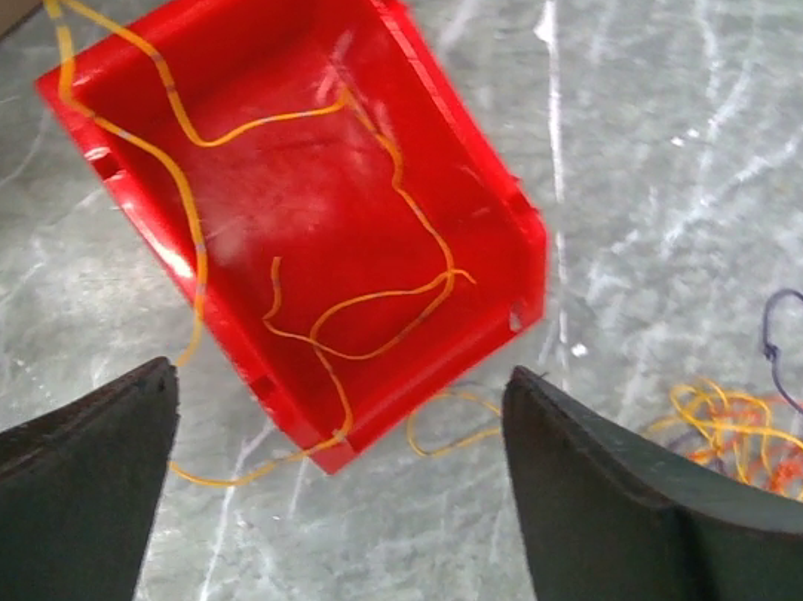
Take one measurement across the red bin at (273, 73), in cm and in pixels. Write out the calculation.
Physical span ≈ 11.7 cm
Edge pixels: (158, 256), (441, 68)
Apparent span = √((441 − 158)² + (256 − 68)²) = 340 px
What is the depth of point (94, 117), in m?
0.21
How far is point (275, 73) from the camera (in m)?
0.28
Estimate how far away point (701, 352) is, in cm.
34.1
